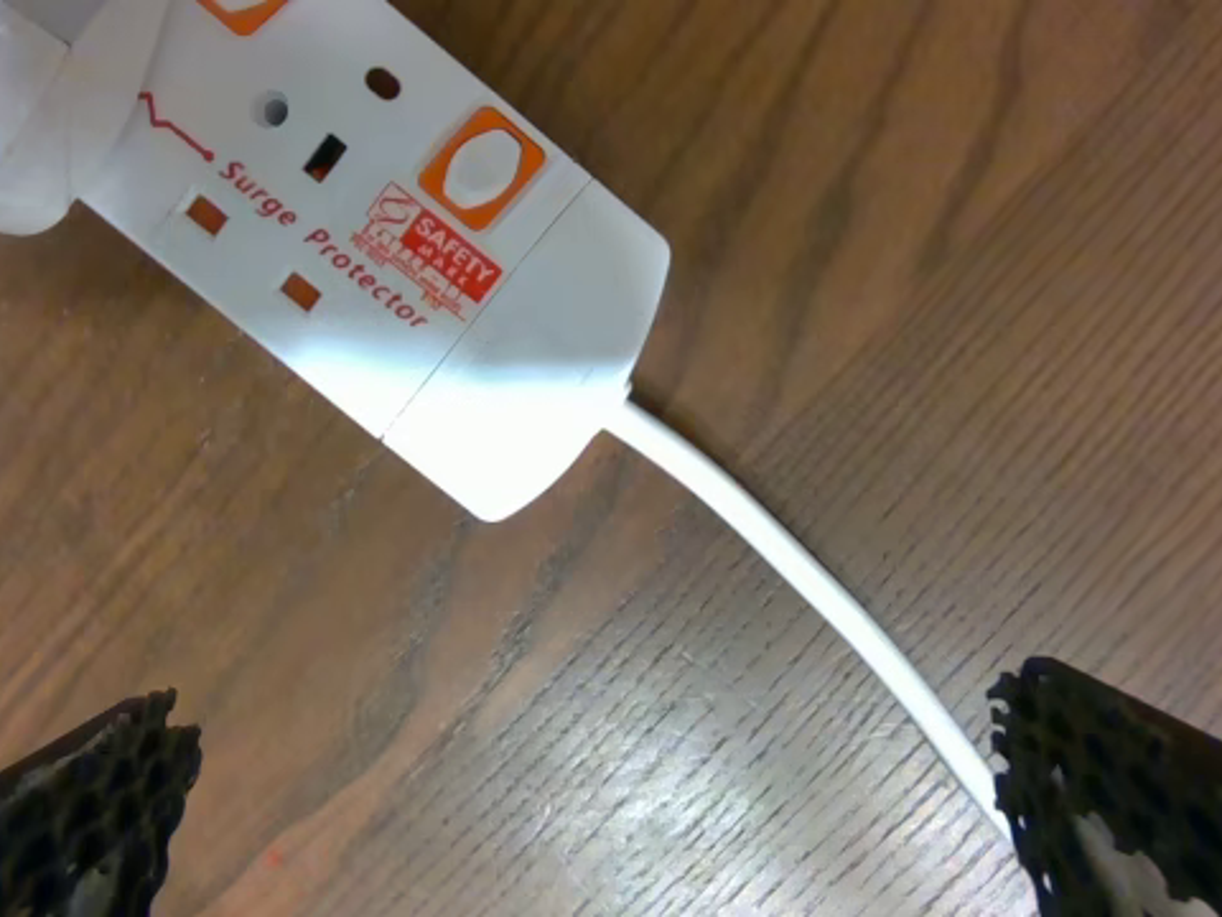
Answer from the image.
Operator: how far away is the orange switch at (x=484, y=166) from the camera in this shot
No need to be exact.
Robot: Approx. 15 cm.
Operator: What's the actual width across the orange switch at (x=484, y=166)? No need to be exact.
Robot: Approx. 2 cm.
